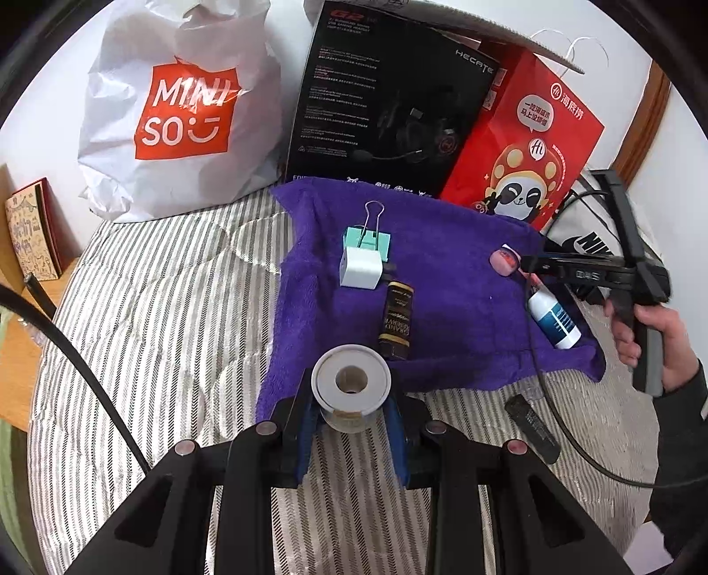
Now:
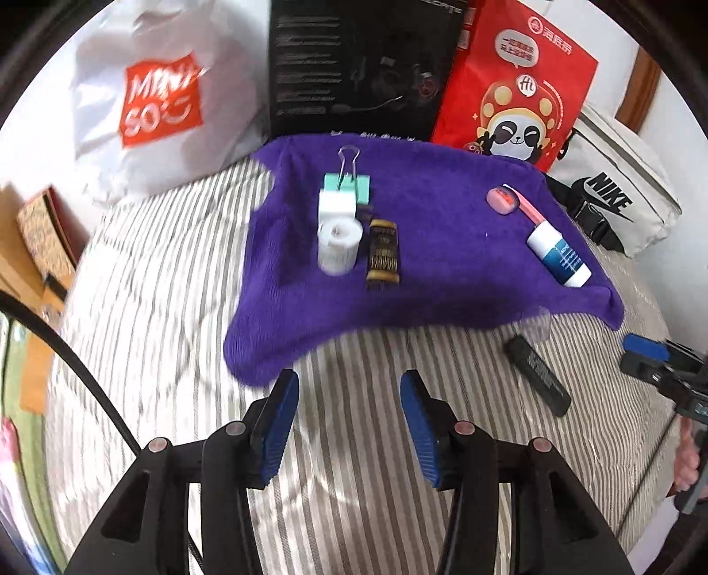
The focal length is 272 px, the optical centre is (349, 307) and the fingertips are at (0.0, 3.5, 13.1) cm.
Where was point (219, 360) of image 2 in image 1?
[242, 421]
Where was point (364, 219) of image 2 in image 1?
[385, 279]
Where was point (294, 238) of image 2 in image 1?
[321, 294]
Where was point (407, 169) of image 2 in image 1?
[422, 227]
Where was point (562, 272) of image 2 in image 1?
[555, 334]
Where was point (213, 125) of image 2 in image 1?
[237, 153]
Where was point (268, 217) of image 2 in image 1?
[300, 271]
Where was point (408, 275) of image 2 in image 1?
[420, 337]
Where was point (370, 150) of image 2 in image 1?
[389, 204]
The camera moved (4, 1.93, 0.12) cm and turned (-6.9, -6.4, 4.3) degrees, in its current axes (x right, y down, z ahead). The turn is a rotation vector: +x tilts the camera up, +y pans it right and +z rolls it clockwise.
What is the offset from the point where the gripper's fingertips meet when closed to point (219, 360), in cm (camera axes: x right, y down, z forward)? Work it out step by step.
In image 1: (242, 421)
Lens distortion: significant, but it mostly cancels in the depth
With the camera's turn undone = (242, 421) rotated by (6.9, 6.4, -4.3) degrees = (286, 387)
Disparity in x = 286 − 219 = 67 px
Pixels from centre = 286 − 349 = -63 px
Depth = (focal length × move right − pixels from centre × move ahead) / disparity = (272 × 4 − (-63) × 0.12) / 67 = (1088 − (-7.56)) / 67 = 1095.56 / 67 = 16.4 cm
Right of the camera ≈ -8.7 cm
Down from the camera ≈ 3.5 cm
Offset = (right, down, depth) − fingertips = (-8.7, 3.5, 16.4) − (0.0, 3.5, 13.1) = (-8.7, 0.0, 3.3) cm
Is that point where the fingertips would close? no
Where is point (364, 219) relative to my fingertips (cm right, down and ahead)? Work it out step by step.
In image 1: (385, 279)
Lens distortion: small
With the camera's turn undone = (385, 279) rotated by (6.9, 6.4, -4.3) degrees = (414, 240)
Disparity in x = 414 − 364 = 50 px
Pixels from centre = 414 − 349 = 65 px
Depth = (focal length × move right − pixels from centre × move ahead) / disparity = (272 × 4 − 65 × 0.12) / 50 = (1088 − 7.8) / 50 = 1080.2 / 50 = 21.6 cm
Right of the camera ≈ 1.2 cm
Down from the camera ≈ -7.3 cm
Offset = (right, down, depth) − fingertips = (1.2, -7.3, 21.6) − (0.0, 3.5, 13.1) = (1.2, -10.8, 8.5) cm
Is that point where the fingertips would close? no
